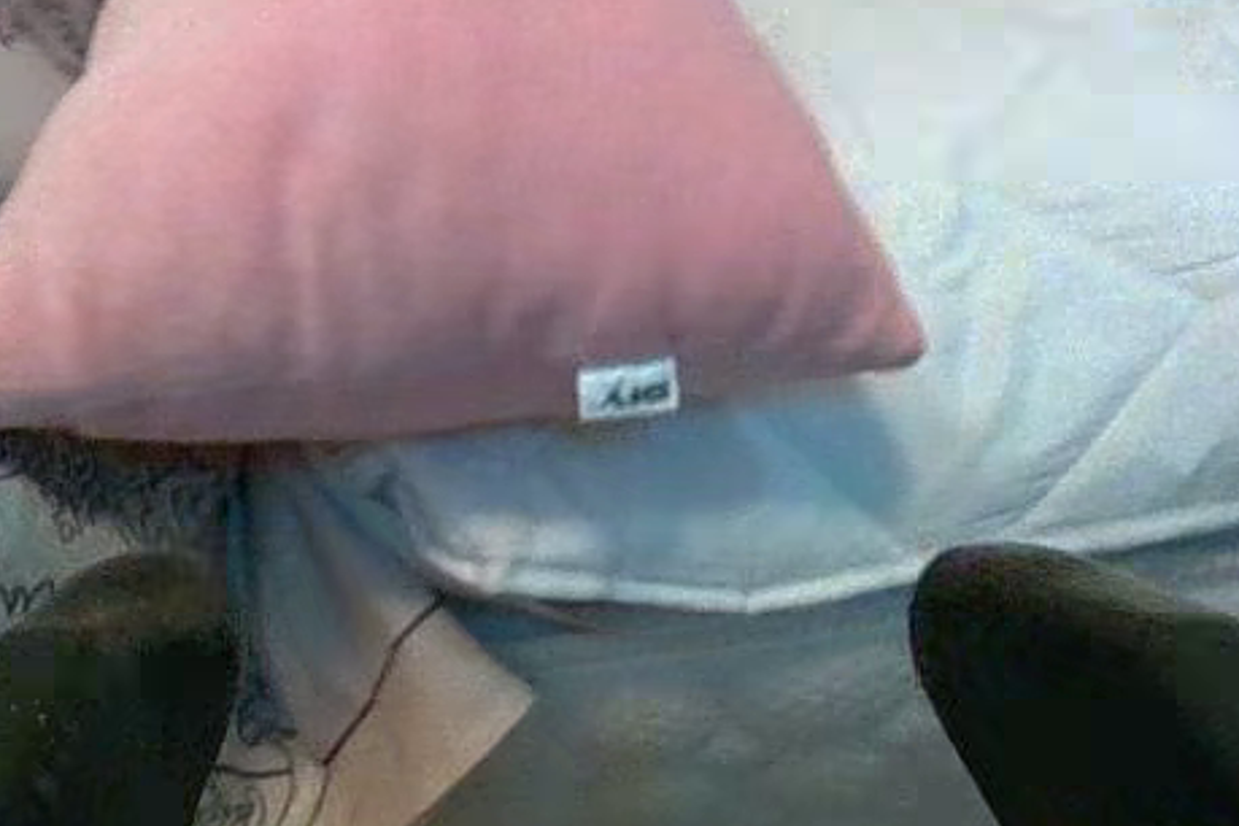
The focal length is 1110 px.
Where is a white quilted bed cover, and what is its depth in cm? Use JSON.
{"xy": [1064, 49], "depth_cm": 44.7}
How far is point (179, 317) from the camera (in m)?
0.297
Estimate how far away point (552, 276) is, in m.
0.306
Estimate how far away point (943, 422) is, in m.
0.384
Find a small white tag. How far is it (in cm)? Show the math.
Position in the image: (632, 390)
Opposite edges: (580, 395), (679, 386)
Size in pixels = √((679 − 580)² + (395 − 386)²) = 99 px
Actual size ≈ 3.0 cm
Depth = focal length × actual size / size in pixels = 1110 × 3.0 / 99 = 33.6 cm
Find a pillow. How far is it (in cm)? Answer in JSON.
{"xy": [427, 139], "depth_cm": 29.9}
